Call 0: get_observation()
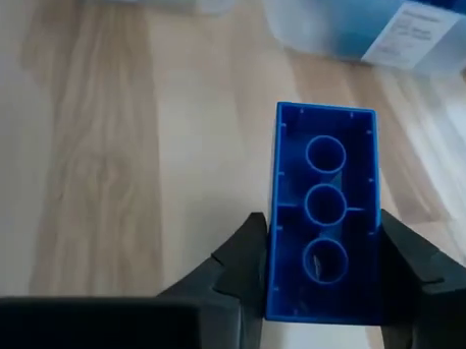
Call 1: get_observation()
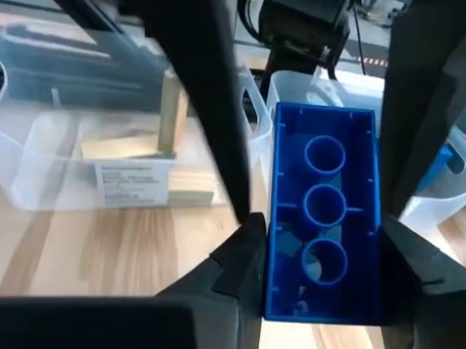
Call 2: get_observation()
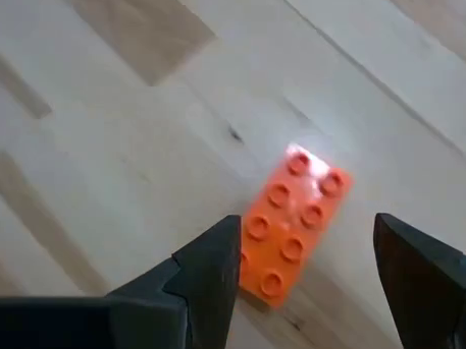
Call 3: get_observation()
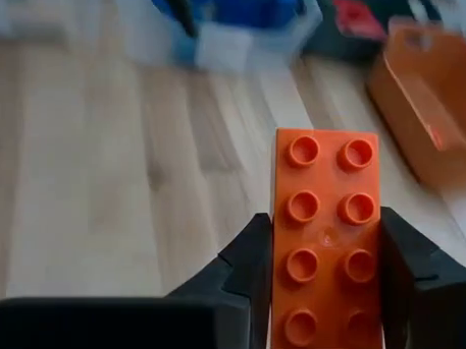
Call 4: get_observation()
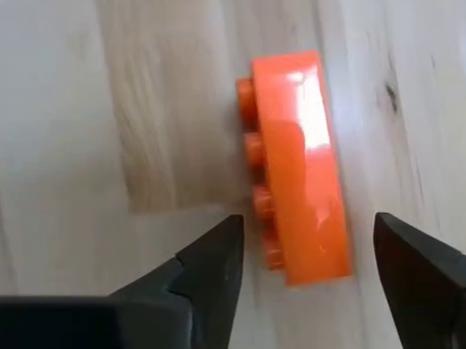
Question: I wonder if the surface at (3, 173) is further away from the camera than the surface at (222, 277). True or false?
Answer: true

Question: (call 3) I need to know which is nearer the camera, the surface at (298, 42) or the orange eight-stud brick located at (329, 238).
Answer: the orange eight-stud brick located at (329, 238)

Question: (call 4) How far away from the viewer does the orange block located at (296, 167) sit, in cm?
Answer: around 8.9 cm

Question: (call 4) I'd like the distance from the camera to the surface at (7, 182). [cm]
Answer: around 12.8 cm

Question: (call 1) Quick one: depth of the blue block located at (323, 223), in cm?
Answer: around 9.7 cm

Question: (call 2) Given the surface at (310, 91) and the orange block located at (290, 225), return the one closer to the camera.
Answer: the orange block located at (290, 225)

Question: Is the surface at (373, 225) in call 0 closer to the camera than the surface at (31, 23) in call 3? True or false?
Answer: true

